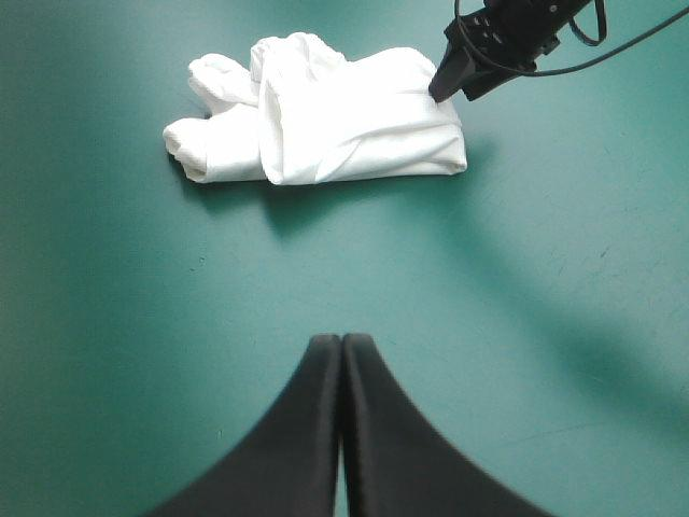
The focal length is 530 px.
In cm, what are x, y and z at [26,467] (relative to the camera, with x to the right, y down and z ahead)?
(-21.3, 16.1, 36.5)

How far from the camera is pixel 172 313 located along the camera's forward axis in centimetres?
43.4

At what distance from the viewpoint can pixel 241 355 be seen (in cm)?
42.1

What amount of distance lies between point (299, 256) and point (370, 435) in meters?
0.40

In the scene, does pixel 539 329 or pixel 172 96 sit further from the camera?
pixel 172 96

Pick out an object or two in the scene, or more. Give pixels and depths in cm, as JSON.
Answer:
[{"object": "T-shirt", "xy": [323, 134], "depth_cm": 47.6}]

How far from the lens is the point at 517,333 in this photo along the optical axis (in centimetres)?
45.7

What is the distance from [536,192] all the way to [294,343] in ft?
0.96

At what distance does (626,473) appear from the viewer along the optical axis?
404 mm

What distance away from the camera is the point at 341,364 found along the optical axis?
0.328 ft

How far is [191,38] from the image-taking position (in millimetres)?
616

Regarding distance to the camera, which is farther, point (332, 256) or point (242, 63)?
point (242, 63)

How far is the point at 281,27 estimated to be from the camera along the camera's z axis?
0.64 meters

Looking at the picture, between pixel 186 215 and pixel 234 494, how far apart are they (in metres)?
0.45

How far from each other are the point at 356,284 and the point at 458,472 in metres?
0.40

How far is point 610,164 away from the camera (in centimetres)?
57.6

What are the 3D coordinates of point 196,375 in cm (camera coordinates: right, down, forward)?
(-11.0, 11.0, 41.0)
